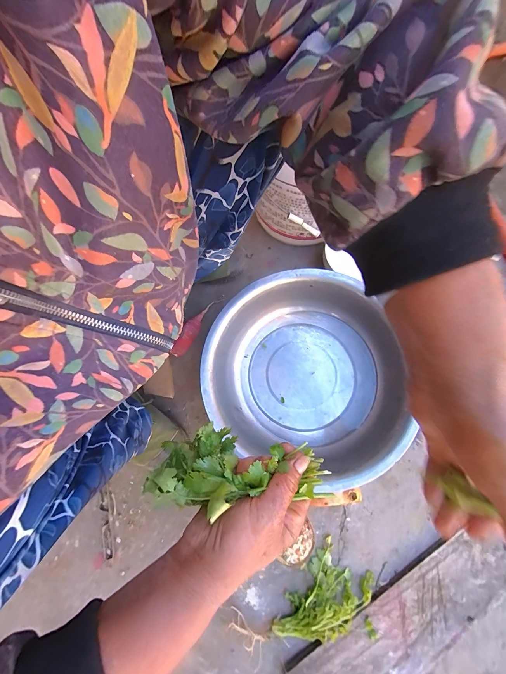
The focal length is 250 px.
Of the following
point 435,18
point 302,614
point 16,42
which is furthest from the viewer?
point 302,614

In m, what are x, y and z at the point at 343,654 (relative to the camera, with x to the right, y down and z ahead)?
(0.136, 0.479, 0.381)

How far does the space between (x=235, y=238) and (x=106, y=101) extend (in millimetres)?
181

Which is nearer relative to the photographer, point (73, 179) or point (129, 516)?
point (73, 179)

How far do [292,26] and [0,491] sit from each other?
0.831 ft

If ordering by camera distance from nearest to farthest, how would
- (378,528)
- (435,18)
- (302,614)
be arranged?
(435,18) → (302,614) → (378,528)

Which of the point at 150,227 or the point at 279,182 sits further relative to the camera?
the point at 279,182

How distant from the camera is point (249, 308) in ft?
1.510

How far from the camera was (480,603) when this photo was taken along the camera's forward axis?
0.404 m

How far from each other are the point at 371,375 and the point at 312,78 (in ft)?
1.447

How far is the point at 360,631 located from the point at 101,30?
677mm

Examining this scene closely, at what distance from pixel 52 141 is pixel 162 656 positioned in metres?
0.301

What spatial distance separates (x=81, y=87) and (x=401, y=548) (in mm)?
650

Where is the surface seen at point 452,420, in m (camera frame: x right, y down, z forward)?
(0.116, 0.049, 0.147)

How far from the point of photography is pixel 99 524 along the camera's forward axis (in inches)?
17.66

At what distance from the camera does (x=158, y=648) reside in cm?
16.1

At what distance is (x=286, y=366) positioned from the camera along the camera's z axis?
49.8cm

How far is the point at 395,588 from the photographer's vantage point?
40.8cm

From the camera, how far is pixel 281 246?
56.5cm

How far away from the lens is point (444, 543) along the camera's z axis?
427mm

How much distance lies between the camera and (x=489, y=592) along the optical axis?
40.9 cm

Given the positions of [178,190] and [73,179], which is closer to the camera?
[73,179]

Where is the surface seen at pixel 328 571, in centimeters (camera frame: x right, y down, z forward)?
(12.3, 38.3, 41.4)
